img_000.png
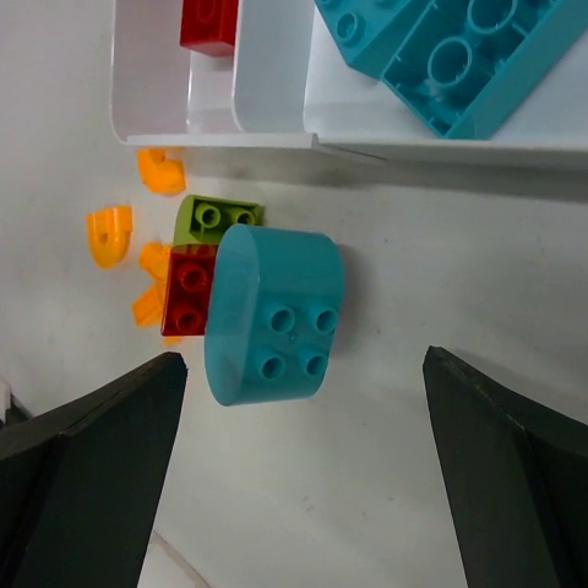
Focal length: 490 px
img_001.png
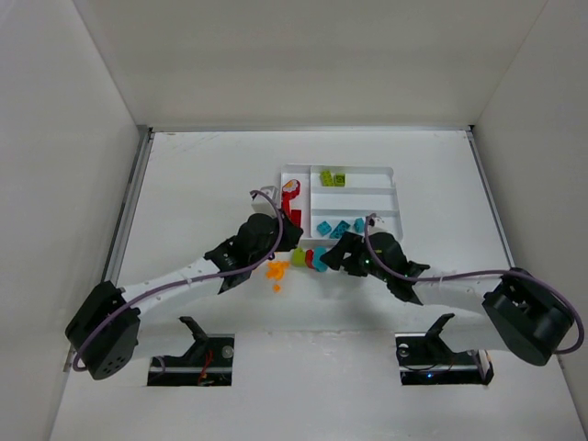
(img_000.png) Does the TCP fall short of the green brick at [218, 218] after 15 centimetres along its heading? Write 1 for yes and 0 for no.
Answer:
0
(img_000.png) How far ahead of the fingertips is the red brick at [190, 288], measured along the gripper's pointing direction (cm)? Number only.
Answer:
3.1
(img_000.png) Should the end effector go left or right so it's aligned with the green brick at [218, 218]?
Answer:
left
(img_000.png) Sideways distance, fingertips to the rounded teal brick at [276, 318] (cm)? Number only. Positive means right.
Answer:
-0.8
